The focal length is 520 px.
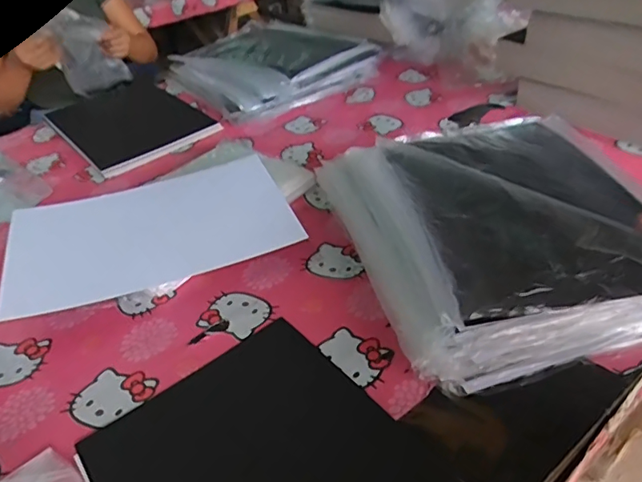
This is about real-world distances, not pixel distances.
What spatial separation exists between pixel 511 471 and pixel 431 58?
3.218 feet

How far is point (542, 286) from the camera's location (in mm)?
510

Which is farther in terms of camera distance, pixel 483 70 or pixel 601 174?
pixel 483 70

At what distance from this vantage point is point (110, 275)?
675 mm

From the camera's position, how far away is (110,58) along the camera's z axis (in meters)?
1.34

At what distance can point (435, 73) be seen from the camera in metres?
1.19

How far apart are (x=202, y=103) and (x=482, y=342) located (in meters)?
0.91

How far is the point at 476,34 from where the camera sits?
1229mm

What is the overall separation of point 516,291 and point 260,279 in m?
0.32

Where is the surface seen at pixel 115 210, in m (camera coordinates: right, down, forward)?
(-0.288, -0.043, 0.724)

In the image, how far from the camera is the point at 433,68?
1.19 meters

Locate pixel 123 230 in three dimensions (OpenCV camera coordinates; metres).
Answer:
(-0.270, -0.014, 0.706)

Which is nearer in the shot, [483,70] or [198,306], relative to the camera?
[198,306]

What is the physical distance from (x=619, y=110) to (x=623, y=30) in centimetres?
16.8

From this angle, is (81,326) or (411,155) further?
(411,155)

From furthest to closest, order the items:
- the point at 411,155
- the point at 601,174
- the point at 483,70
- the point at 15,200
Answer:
the point at 483,70 > the point at 15,200 > the point at 411,155 > the point at 601,174

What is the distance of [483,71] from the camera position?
1.14 meters

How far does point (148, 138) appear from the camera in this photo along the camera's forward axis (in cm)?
171.1

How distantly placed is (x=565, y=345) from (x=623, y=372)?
0.07 m

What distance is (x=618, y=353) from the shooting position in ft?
1.76

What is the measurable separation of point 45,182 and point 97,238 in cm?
34.4

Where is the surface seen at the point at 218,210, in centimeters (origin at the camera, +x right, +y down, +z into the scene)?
(-14.7, -4.4, 73.6)

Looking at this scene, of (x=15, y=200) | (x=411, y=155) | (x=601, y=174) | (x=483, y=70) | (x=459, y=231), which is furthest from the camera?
(x=483, y=70)
